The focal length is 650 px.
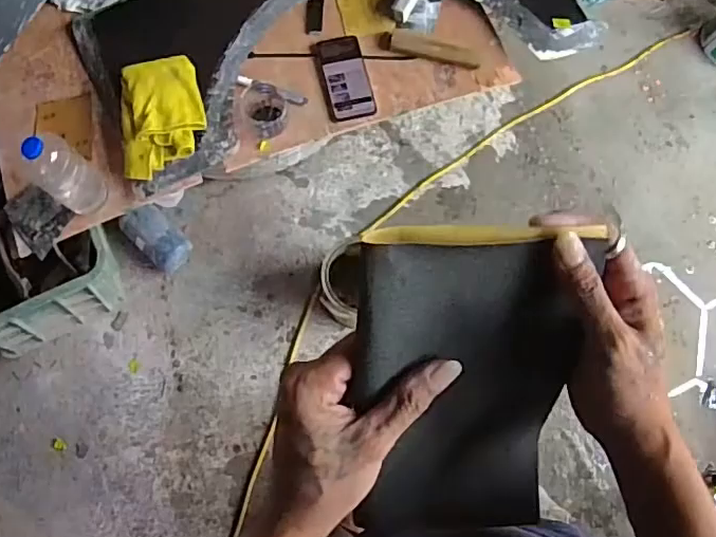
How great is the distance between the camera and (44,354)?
1408 mm

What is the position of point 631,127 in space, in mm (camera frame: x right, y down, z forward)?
(726, -398, 1613)

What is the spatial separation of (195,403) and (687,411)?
1.22 m

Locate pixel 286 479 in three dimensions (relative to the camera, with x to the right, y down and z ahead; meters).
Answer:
(-0.041, 0.117, 0.350)

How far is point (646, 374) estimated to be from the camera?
32.9cm

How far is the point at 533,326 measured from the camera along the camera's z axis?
1.188ft

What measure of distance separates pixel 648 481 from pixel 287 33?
100.0cm

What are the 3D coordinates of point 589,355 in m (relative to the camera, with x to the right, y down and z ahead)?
(0.127, 0.046, 0.339)

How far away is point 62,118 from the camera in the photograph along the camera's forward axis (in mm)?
1082

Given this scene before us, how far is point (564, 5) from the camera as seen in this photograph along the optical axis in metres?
1.13

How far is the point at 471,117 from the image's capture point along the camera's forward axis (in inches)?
62.63

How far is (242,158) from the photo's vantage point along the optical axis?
1077mm

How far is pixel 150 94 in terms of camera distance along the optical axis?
1019 millimetres

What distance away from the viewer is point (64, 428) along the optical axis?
4.516ft
